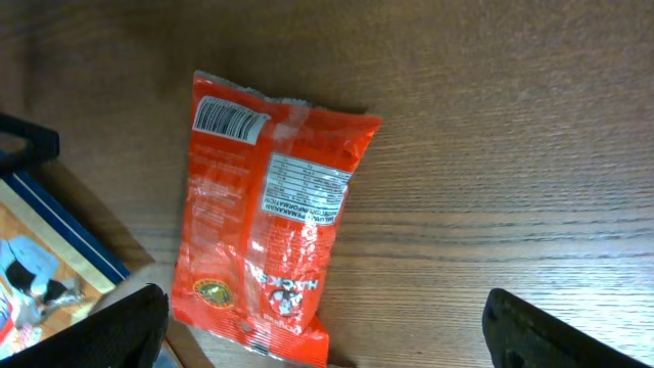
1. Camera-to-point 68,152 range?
Close to 0.249 m.
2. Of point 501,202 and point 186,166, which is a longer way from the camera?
Farther: point 186,166
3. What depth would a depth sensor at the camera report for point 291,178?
It's roughly 0.171 m from the lens.
